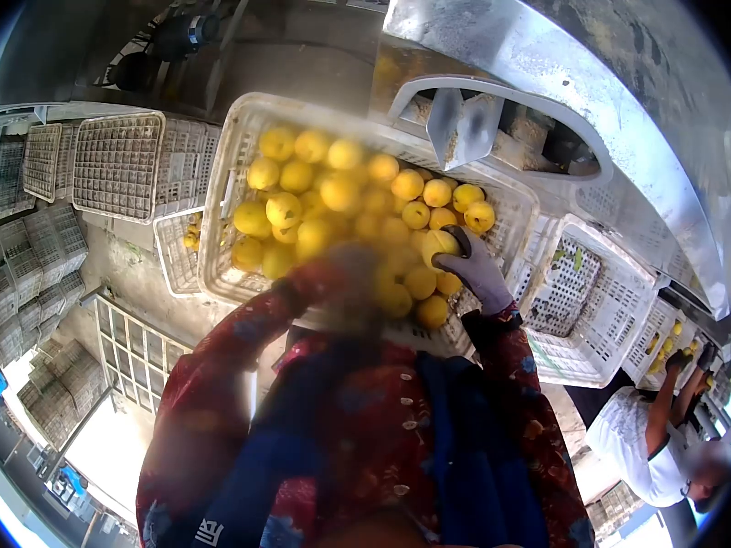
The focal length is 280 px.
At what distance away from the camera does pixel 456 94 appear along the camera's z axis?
271 millimetres

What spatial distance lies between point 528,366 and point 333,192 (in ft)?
1.488

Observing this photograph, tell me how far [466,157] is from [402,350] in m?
0.298

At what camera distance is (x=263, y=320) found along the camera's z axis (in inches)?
13.50

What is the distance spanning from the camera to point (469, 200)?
0.554m

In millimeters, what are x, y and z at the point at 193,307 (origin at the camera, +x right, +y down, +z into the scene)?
(-1169, 229, 1644)

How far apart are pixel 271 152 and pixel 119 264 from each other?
1984 millimetres

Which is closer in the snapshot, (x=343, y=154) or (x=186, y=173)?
(x=343, y=154)

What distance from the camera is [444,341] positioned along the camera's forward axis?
0.557 meters

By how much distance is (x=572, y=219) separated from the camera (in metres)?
0.418

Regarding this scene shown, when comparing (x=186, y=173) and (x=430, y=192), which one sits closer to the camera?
(x=430, y=192)

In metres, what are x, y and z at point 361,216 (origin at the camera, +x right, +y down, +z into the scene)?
(-0.007, -0.118, 0.573)

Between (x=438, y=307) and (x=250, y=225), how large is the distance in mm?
426

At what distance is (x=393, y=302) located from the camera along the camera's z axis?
1.845ft

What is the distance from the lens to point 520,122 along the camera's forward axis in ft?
0.950

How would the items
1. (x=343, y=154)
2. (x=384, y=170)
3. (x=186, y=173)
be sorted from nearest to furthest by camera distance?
(x=343, y=154), (x=384, y=170), (x=186, y=173)

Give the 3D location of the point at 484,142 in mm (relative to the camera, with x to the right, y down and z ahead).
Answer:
(142, -155, 284)

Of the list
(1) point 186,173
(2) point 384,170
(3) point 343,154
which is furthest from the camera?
(1) point 186,173

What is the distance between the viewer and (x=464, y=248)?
1.415 ft

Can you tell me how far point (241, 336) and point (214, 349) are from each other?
39 millimetres

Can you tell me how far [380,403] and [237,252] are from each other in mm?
420

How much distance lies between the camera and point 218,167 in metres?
0.371
